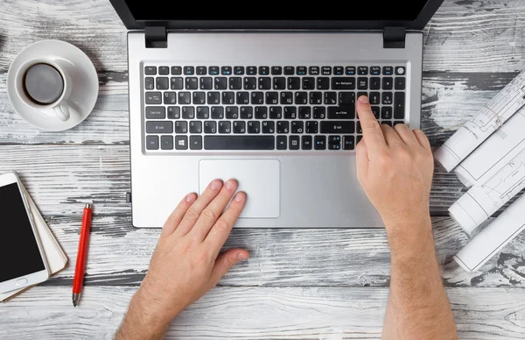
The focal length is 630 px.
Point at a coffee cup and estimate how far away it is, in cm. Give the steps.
Pixel: (45, 87)
Edges: (24, 63), (69, 116)
Apparent span = √((69 - 24)² + (116 - 63)²) = 70 px
Real span ≈ 8.9 cm
Depth = focal length · real span / apparent span = 630 · 8.9 / 70 = 80.1 cm
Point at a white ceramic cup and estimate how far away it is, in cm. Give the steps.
Pixel: (46, 108)
Edges: (21, 66), (69, 116)
Apparent span = √((69 - 21)² + (116 - 66)²) = 69 px
Real span ≈ 8.8 cm
Depth = focal length · real span / apparent span = 630 · 8.8 / 69 = 80.3 cm
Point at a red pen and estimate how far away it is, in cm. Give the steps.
Pixel: (81, 255)
Edges: (74, 306), (88, 203)
Apparent span = √((88 - 74)² + (306 - 203)²) = 104 px
Real span ≈ 14.3 cm
Depth = focal length · real span / apparent span = 630 · 14.3 / 104 = 86.6 cm
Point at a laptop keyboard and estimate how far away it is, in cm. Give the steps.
Pixel: (266, 107)
Edges: (145, 112), (402, 99)
Apparent span = √((402 - 145)² + (112 - 99)²) = 257 px
Real span ≈ 33.1 cm
Depth = focal length · real span / apparent span = 630 · 33.1 / 257 = 81.1 cm
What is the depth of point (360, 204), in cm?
82.7
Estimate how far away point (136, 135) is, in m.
0.815
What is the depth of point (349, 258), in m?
0.881
